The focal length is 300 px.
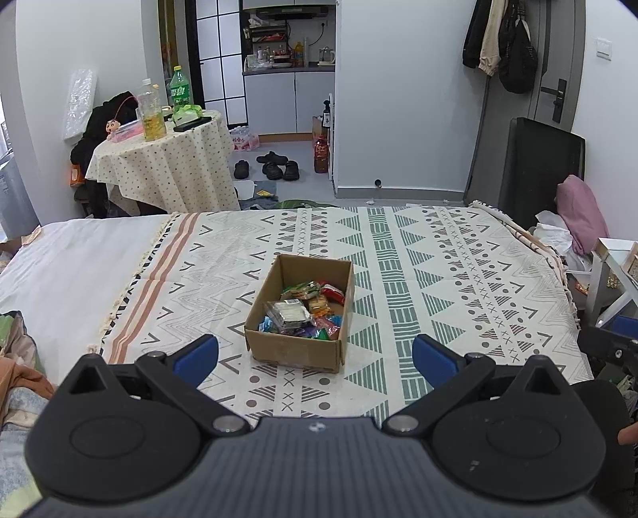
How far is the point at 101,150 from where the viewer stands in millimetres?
858

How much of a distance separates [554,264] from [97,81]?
93.28 inches

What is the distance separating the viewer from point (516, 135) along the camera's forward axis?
74.6 centimetres

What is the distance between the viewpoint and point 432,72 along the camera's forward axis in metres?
1.360

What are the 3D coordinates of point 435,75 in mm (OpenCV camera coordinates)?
(696, -1112, 1368)

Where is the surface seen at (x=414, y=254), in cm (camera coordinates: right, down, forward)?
(25.3, -3.0, 73.8)

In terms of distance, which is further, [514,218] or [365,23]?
[365,23]

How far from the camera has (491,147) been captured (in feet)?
4.815

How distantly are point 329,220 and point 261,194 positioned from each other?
118.5cm

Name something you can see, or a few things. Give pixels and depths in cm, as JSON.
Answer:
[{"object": "snack-filled cardboard box", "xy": [302, 314], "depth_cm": 50.8}, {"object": "bedspread", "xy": [438, 279], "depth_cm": 66.3}]

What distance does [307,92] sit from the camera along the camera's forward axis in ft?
8.093

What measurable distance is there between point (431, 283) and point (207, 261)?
56.0 cm

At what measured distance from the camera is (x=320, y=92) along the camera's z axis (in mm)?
2464

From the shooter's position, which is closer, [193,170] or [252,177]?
[193,170]

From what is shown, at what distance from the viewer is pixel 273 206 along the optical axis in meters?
1.802

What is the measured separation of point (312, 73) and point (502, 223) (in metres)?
2.347

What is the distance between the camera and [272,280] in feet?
1.844

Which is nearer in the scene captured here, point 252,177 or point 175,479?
point 175,479
